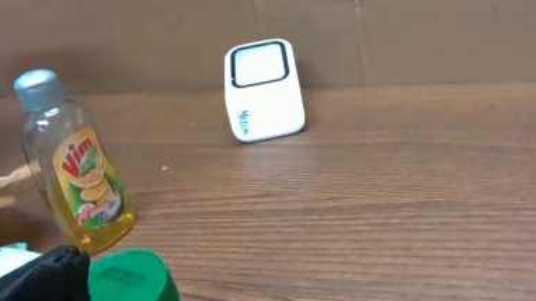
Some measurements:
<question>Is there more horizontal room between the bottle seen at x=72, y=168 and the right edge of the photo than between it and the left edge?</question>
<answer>yes</answer>
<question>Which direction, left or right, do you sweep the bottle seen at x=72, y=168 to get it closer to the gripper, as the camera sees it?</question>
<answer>right</answer>
